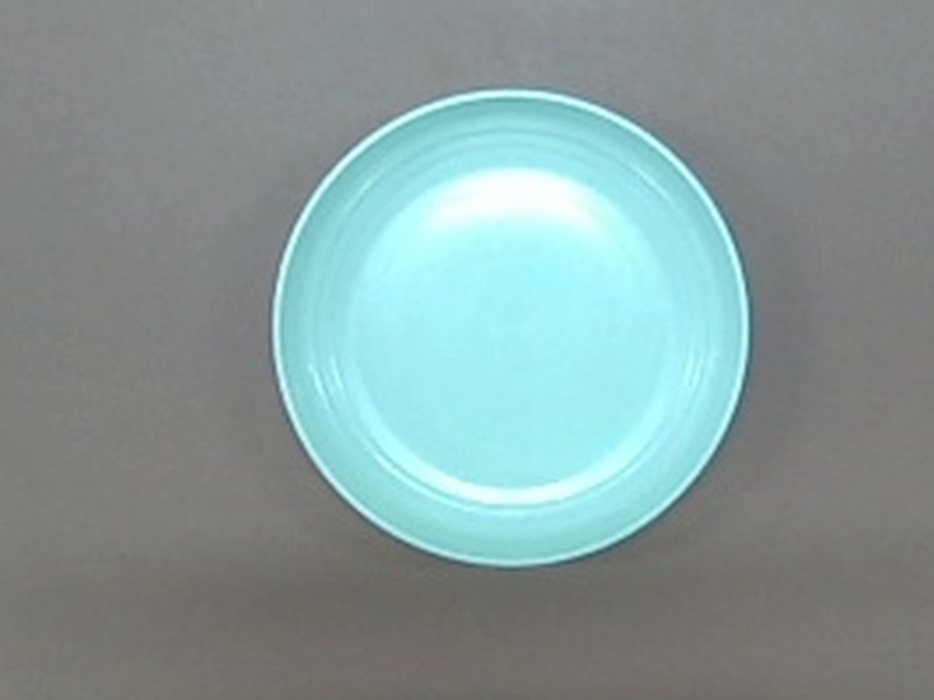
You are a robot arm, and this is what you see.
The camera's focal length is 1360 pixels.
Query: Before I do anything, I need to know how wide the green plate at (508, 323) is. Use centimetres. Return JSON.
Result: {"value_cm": 20}
